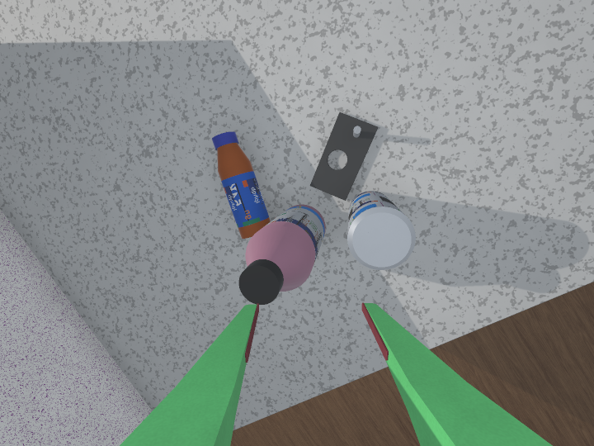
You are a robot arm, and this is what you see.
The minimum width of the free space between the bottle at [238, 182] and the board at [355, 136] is 62 mm.
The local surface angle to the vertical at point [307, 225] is 0°.
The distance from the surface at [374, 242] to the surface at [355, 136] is 149 mm.
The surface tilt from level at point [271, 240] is 63°.
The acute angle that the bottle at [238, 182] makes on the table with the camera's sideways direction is 72°.
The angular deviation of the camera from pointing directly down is 16°.
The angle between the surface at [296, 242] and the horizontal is 63°.
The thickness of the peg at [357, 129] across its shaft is 8 mm.
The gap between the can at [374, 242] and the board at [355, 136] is 7 mm.
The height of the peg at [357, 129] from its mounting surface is 45 mm.
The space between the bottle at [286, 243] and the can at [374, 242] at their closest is 32 mm.
